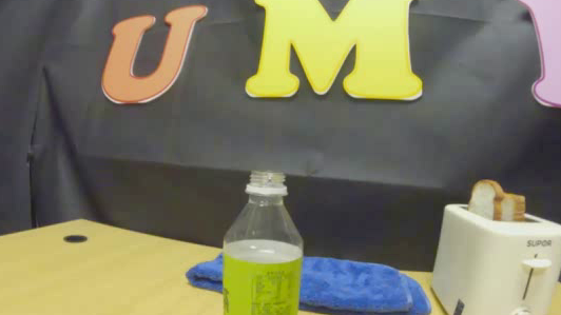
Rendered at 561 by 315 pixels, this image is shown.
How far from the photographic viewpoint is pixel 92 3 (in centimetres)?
94.4

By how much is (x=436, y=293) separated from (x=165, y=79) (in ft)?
2.559

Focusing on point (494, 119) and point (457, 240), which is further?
point (494, 119)

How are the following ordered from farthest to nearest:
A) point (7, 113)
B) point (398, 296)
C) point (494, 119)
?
point (7, 113)
point (494, 119)
point (398, 296)

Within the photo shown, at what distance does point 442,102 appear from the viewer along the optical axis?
1.982 ft

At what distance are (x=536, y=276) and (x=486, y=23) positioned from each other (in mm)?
561

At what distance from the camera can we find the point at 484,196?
43.7 centimetres

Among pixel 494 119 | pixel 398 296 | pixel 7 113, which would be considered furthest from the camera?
pixel 7 113

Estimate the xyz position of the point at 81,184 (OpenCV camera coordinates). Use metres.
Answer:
(-0.560, 0.065, 0.867)

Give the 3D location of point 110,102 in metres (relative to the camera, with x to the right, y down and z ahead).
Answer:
(-0.464, -0.187, 0.870)

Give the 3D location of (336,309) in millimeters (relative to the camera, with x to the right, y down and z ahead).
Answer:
(70, 211, 389)

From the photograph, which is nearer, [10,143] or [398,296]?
[398,296]

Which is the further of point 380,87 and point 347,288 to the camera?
point 380,87

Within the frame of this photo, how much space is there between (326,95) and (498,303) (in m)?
0.521

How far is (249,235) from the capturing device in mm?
219

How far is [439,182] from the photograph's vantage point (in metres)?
0.597

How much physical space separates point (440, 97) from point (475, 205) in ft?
0.856

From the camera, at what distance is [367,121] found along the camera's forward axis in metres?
0.651

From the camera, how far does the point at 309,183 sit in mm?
679

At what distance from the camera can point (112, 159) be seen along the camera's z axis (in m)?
0.836

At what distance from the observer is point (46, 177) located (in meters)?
0.879

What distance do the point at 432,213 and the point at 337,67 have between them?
0.372 metres

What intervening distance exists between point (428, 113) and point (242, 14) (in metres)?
0.490
